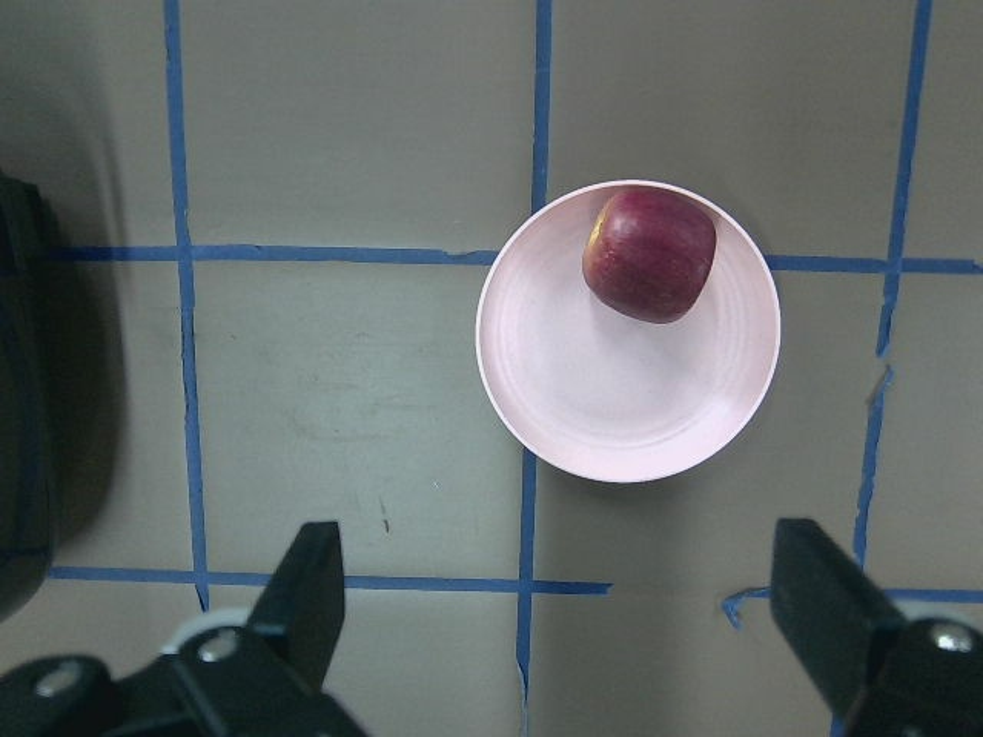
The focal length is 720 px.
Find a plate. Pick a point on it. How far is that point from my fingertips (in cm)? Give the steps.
Where the fingertips would meet: pixel (555, 540), depth: about 15.9 cm
Plate: pixel (616, 398), depth: about 49.4 cm
Ahead = object depth - fingertip depth = 49.4 - 15.9 = 33.5 cm
Right of the fingertips: about 6.6 cm
Down from the fingertips: about -1.6 cm
Distance = sqrt(ahead^2 + right^2 + down^2) = sqrt(33.5^2 + 6.6^2 + (-1.6)^2) = 34.2 cm
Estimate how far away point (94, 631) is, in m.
0.54
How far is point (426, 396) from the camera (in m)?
0.50
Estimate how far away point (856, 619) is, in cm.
11.0
